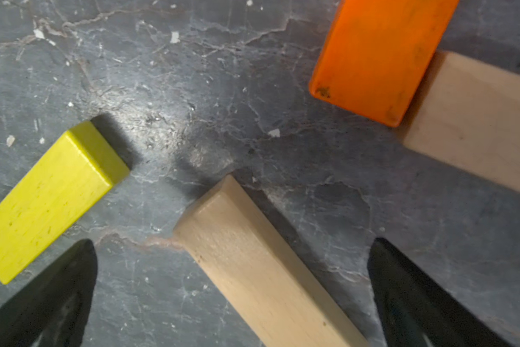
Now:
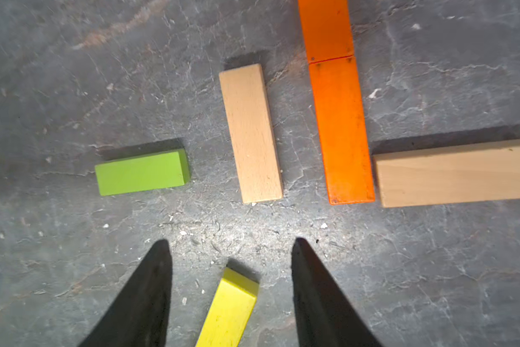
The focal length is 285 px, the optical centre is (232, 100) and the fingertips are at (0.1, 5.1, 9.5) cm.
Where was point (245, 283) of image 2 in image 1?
[105, 158]
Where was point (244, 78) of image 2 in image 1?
out of view
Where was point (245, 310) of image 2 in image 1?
[87, 195]
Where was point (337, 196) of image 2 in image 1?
[331, 85]
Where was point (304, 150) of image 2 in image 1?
out of view
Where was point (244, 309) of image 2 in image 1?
[86, 192]
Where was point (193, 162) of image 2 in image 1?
out of view
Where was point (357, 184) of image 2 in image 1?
[384, 81]
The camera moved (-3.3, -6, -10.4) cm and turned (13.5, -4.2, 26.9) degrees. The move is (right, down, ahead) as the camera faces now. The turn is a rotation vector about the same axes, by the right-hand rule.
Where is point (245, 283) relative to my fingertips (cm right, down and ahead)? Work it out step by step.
In image 1: (105, 158)
Lens distortion: small
Without the rotation = (105, 158) rotated by (-13.5, 4.2, -26.9) degrees = (176, 280)
Shift in x = 176 − 245 = -69 px
Pixels from centre = 176 − 232 = -56 px
Depth = (focal length × move right − pixels from centre × move ahead) ÷ shift = (285 × (-3.3) − (-56) × (-10.4)) ÷ (-69) = (-940.5 − 582.4) ÷ (-69) = -1522.9 ÷ (-69) = 22.1 cm
Right of the camera ≈ 1.0 cm
Down from the camera ≈ 13.3 cm
From the fingertips = (right, down, depth) − fingertips = (1.0, 13.3, 22.1) − (0.1, 5.1, 9.5) = (0.9, 8.2, 12.6) cm
If I closed now, would that point be between the fingertips? no
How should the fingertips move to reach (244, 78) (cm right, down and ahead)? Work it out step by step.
In image 1: out of view, so can't triangulate
Depth ≈ 20.3 cm
Right of the camera = (x − centre x) × depth ÷ focal length = (244 − 232) × 20.3 ÷ 285 = 0.9 cm
Down from the camera = (y − centre y) × depth ÷ focal length = (78 − 100) × 20.3 ÷ 285 = -1.6 cm
From the fingertips = (right, down, depth) − fingertips = (0.9, -1.6, 20.3) − (0.1, 5.1, 9.5) = (0.8, -6.7, 10.8) cm
If I closed now, would that point be between the fingertips? no
